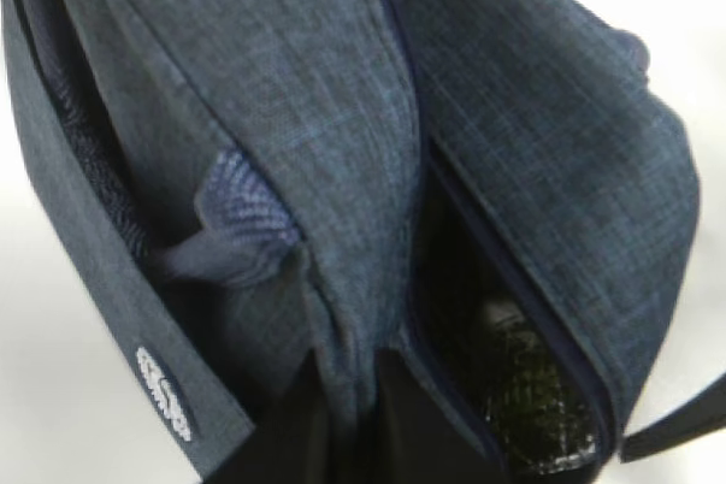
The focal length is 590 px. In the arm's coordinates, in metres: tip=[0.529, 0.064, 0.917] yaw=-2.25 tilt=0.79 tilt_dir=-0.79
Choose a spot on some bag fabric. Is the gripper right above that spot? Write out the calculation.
Bag fabric: at (318, 155)
Where the gripper would land: (310, 442)
Gap right in the image ≈ -0.010 m
Gap up in the image ≈ 0.035 m
Image right, in the arm's axes = (cos(yaw), sin(yaw)) = (cos(-2.25), sin(-2.25)) = (-0.628, -0.778)
Image up, in the arm's axes = (-sin(yaw), cos(yaw)) = (0.778, -0.628)
Move = gap right × image right + gap up × image up = -0.010 × (-0.628, -0.778) + 0.035 × (0.778, -0.628) = (0.034, -0.014) m
New position = tip + move = (0.529, 0.064) + (0.034, -0.014) = (0.563, 0.050) m
Distance to move = √(0.034² + (-0.014)²) = 0.037 m
Lined up (within 0.02 m)? 0.037 ≥ 0.02, so no
